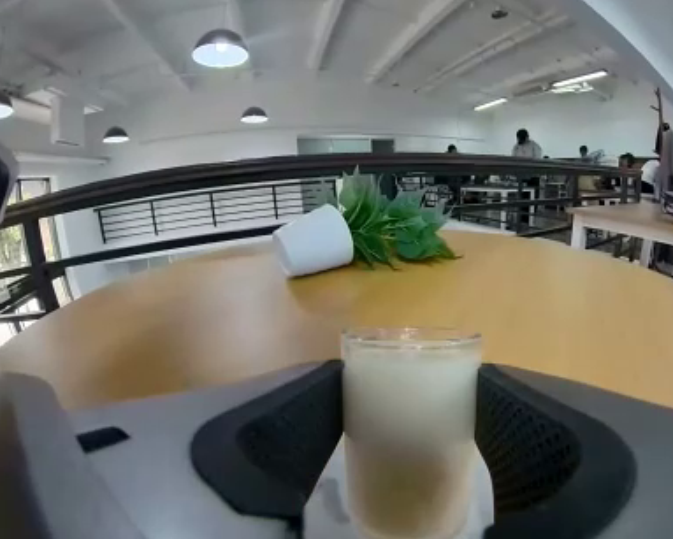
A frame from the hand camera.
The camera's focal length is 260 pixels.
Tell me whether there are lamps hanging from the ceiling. Yes, there are lamps hanging from the ceiling.
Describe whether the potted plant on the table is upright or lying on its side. The potted plant is lying on its side.
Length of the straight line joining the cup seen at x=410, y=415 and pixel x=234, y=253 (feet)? approx. 1.9 feet
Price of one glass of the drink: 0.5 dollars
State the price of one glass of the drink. 0.5 dollars
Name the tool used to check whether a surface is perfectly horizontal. A spirit level
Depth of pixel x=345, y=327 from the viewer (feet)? approx. 0.9 feet
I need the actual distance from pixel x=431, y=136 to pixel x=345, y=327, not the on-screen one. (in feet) approx. 20.6 feet
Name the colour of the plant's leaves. The plant's leaves are green.
